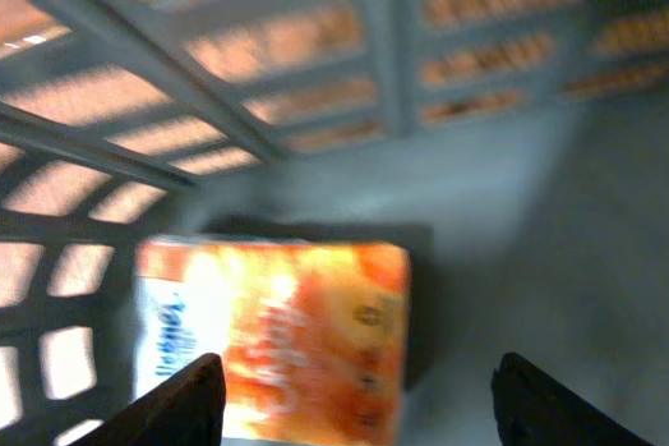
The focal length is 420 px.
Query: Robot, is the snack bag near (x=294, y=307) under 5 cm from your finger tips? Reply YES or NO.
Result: YES.
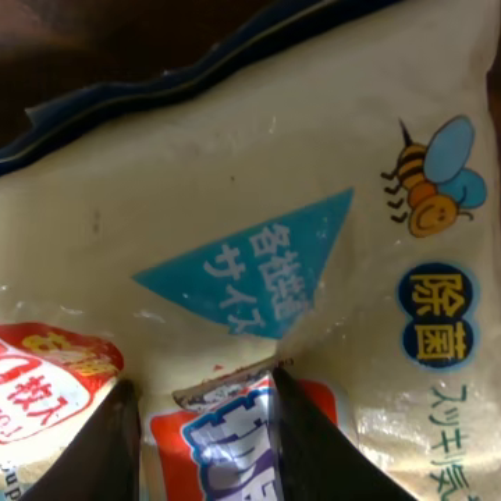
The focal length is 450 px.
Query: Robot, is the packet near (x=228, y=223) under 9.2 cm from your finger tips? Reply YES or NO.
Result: YES.
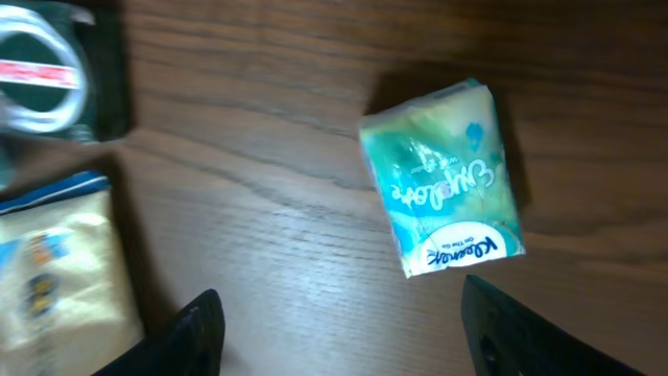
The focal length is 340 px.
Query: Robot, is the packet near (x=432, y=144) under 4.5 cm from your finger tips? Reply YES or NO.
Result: NO.
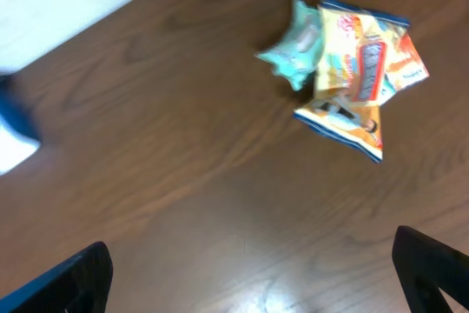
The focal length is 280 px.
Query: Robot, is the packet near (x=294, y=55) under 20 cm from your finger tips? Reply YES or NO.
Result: NO.
